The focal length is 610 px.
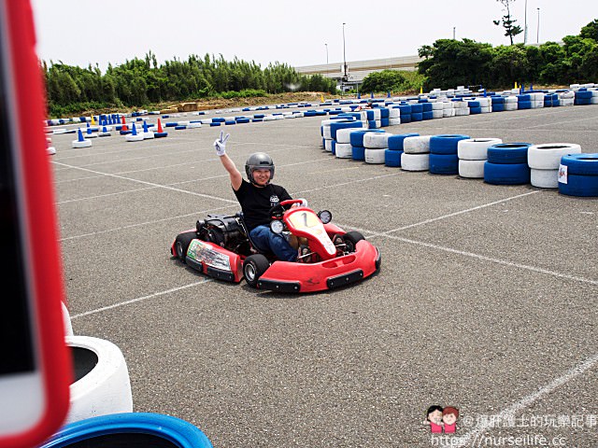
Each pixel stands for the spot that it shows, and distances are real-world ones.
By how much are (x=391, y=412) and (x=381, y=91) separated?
54.4m

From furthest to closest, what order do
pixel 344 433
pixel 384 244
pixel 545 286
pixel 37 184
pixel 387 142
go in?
1. pixel 387 142
2. pixel 384 244
3. pixel 545 286
4. pixel 344 433
5. pixel 37 184

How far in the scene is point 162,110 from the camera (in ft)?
155

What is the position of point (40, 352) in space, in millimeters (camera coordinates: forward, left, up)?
(502, 214, -106)

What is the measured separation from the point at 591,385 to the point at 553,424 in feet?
1.58

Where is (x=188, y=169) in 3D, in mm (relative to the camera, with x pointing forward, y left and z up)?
(13680, 2496, 1232)

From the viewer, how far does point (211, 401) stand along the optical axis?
3480 mm

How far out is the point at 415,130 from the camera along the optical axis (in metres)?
19.5

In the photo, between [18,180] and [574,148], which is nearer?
[18,180]

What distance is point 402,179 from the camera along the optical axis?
1048cm

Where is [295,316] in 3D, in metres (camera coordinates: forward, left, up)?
(4.66, 0.03, -0.71)

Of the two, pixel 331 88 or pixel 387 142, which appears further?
pixel 331 88

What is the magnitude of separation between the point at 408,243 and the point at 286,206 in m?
1.43

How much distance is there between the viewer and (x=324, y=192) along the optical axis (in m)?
9.70

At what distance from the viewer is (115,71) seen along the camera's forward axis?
53.8 metres

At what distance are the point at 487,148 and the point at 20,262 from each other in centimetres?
992

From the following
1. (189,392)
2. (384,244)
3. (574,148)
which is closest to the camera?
(189,392)

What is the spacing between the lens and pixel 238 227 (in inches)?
234

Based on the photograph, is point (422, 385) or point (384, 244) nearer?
point (422, 385)

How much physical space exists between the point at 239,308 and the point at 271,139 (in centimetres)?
1548

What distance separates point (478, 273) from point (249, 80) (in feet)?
181

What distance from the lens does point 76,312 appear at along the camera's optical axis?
5.16m

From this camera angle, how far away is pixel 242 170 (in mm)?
13266
